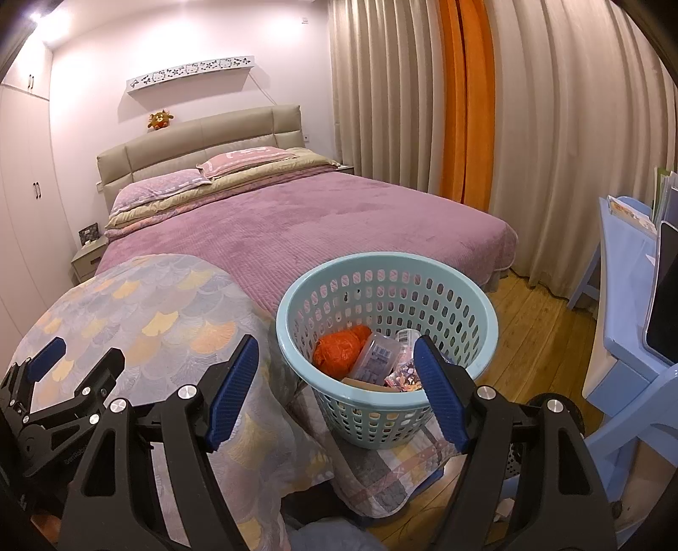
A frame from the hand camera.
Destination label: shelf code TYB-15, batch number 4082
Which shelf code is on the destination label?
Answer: The shelf code is TYB-15.
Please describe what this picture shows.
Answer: A bedroom seen past black gripper parts with blue pads, with a light blue plastic basket holding a few items in front of a large bed with a pinkish-purple cover, and a blue desk on the right.
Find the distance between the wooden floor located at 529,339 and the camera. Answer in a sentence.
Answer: The camera depth at the wooden floor located at 529,339 is 1.039 m.
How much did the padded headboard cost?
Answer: Can't tell from the photo.
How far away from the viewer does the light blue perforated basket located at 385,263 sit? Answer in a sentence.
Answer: The distance from the camera to the light blue perforated basket located at 385,263 is 0.409 m.
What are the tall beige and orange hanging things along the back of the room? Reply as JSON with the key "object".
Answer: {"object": "curtains"}
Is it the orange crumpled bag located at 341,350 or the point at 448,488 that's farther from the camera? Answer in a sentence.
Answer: Of the orange crumpled bag located at 341,350 and the point at 448,488, the one with the larger depth is the point at 448,488.
